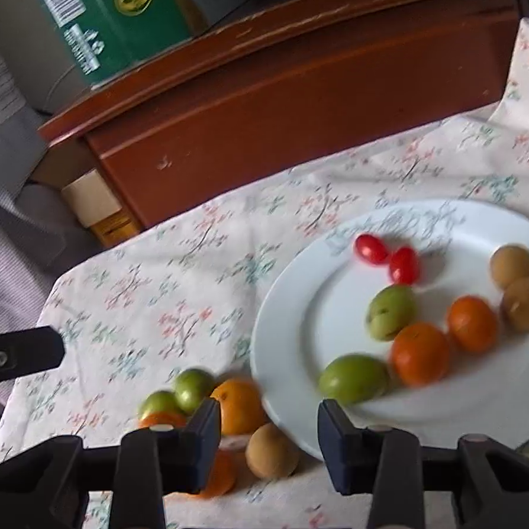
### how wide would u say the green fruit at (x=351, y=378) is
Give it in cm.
2.5cm

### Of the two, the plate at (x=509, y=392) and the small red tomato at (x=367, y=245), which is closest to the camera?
the plate

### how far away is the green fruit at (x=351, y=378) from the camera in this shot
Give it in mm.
217mm

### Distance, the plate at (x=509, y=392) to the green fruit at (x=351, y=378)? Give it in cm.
8.2cm

